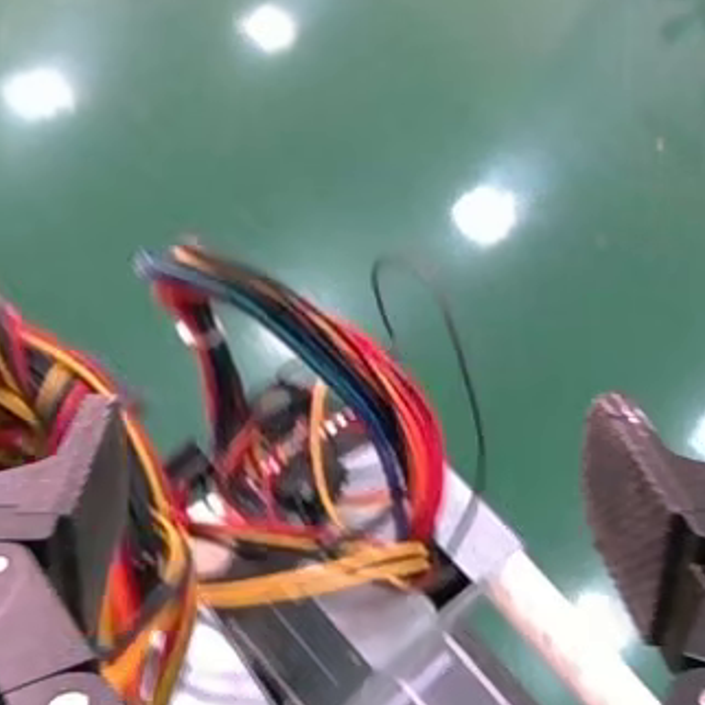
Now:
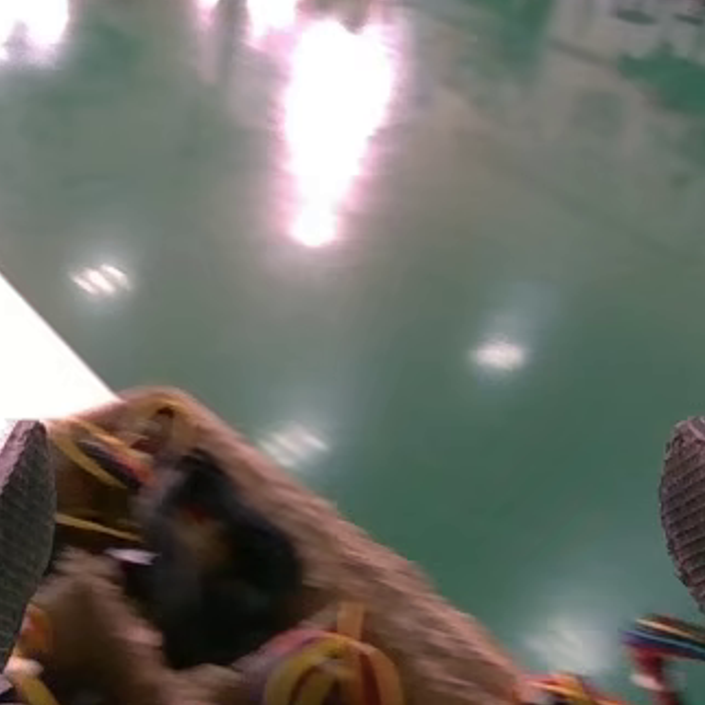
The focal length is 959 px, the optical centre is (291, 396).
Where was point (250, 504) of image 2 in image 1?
out of view
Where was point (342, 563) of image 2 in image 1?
out of view
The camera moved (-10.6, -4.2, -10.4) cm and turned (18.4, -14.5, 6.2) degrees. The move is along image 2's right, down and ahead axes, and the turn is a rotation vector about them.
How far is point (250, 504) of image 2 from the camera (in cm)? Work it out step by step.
Same point in image 1: out of view, so can't triangulate
Depth by eye ~ 45.8 cm
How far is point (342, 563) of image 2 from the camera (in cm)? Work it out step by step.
Same point in image 1: out of view, so can't triangulate
Depth by eye ~ 43.3 cm
